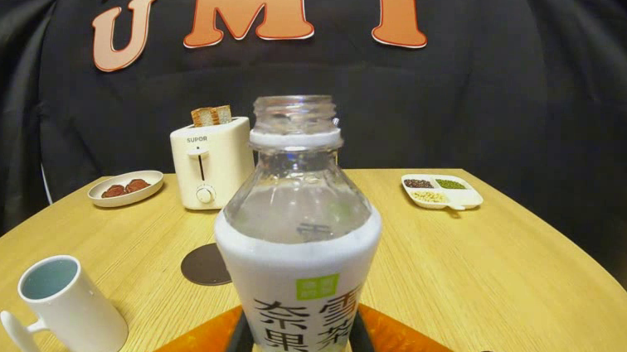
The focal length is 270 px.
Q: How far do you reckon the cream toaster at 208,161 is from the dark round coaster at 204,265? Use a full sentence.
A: The distance of the cream toaster at 208,161 from the dark round coaster at 204,265 is about 7.9 inches.
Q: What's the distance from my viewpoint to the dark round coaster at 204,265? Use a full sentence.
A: From the viewpoint of this photo, the dark round coaster at 204,265 is 11.3 inches away.
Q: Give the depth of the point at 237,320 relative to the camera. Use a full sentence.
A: From the viewpoint of this photo, the point at 237,320 is 4.5 inches away.
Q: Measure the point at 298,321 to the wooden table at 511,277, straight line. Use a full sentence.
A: In the real scene, the point at 298,321 and the wooden table at 511,277 are separated by 11.5 inches, point to point.
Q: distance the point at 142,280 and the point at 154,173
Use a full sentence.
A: From the point at 142,280 to the point at 154,173 it is 16.9 inches.
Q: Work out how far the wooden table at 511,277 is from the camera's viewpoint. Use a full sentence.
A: The wooden table at 511,277 appears at a camera distance of 9.3 inches.
